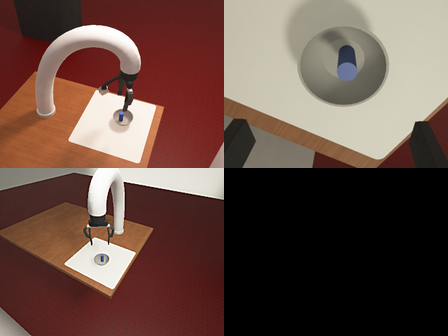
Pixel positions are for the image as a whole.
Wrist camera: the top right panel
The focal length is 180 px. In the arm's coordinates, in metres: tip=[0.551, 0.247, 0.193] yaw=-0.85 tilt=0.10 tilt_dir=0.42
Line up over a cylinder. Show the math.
Cylinder: at (347, 63)
Spot straight below the gripper: (339, 49)
Offset right in the picture ≈ 0.009 m
Offset up in the picture ≈ 0.004 m
Picture right, in the arm's axes = (cos(yaw), sin(yaw)) = (cos(-0.85), sin(-0.85)) = (0.660, -0.751)
Picture up, in the arm's axes = (-sin(yaw), cos(yaw)) = (0.751, 0.660)
Move = offset right * picture right + offset up * picture up = 0.009 * (0.660, -0.751) + 0.004 * (0.751, 0.660) = (0.009, -0.004) m
Target = tip + move = (0.551, 0.247) + (0.009, -0.004) = (0.560, 0.243) m
Distance to move = sqrt(0.009^2 + (-0.004)^2) = 0.010 m
Lined up before the move (within 0.02 m)? 0.010 < 0.02, so yes
